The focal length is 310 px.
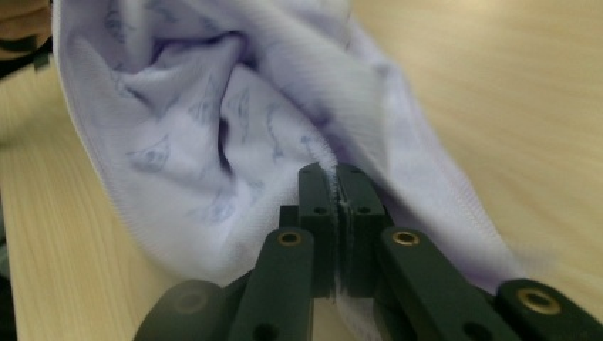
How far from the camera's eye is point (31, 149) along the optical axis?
0.985 feet

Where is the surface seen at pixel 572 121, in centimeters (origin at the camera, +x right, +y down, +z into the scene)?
(16.3, -2.9, 18.4)

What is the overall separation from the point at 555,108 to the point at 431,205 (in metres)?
0.16

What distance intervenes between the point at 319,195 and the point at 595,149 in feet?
0.58

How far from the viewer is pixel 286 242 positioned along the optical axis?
0.07 metres

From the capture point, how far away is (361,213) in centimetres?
7.7

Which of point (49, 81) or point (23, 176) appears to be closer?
point (23, 176)

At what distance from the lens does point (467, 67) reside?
23.2 cm

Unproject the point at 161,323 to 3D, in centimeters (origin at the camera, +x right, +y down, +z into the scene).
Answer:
(-2.3, 2.5, 5.1)

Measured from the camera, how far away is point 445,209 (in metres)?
0.10

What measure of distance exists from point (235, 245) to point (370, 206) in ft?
0.21

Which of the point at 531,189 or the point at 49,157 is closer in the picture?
the point at 531,189

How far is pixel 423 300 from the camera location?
5.1cm

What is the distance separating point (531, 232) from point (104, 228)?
261 mm

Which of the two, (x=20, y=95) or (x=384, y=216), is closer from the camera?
(x=384, y=216)

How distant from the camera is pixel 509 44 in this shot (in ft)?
0.78

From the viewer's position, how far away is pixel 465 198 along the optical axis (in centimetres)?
9.9

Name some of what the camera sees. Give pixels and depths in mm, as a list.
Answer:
- cloth [235,121]: 161 mm
